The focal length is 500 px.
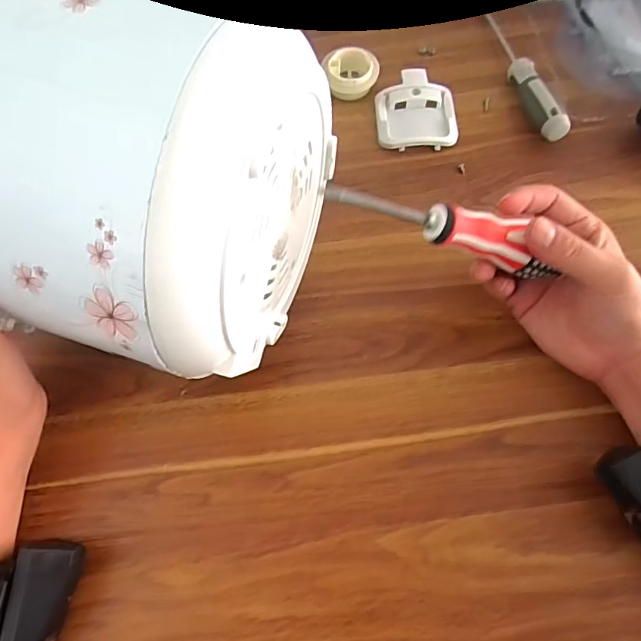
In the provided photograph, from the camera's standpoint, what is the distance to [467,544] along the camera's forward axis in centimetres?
32.3

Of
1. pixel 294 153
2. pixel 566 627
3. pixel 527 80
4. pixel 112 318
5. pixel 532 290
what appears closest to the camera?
pixel 112 318

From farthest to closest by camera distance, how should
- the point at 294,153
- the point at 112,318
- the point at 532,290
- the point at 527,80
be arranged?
1. the point at 527,80
2. the point at 532,290
3. the point at 294,153
4. the point at 112,318

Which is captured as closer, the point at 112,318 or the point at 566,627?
the point at 112,318

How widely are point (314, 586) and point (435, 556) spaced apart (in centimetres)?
8.0

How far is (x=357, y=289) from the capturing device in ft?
1.307

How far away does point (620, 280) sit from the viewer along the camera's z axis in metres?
0.292

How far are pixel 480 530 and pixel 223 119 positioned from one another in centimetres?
28.9

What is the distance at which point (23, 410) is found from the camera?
298 millimetres

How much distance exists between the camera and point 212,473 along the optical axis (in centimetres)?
34.7

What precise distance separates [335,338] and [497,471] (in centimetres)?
14.6

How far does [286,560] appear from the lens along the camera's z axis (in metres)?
0.325

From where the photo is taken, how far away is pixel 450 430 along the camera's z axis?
35.2 cm

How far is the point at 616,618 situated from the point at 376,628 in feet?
0.485

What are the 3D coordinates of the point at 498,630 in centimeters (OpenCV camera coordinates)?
(10.9, 19.0, 30.5)

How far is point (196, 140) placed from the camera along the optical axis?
0.660 feet

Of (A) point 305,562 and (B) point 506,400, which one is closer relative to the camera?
(A) point 305,562

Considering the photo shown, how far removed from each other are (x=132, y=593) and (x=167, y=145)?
0.909 feet

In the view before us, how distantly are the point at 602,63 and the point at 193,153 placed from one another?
18.41 inches

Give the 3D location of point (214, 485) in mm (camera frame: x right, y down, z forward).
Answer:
(-73, 114, 344)

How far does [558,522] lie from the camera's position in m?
0.329

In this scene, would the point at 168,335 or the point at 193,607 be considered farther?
the point at 193,607

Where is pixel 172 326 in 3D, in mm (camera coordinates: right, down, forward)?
(-69, 3, 234)
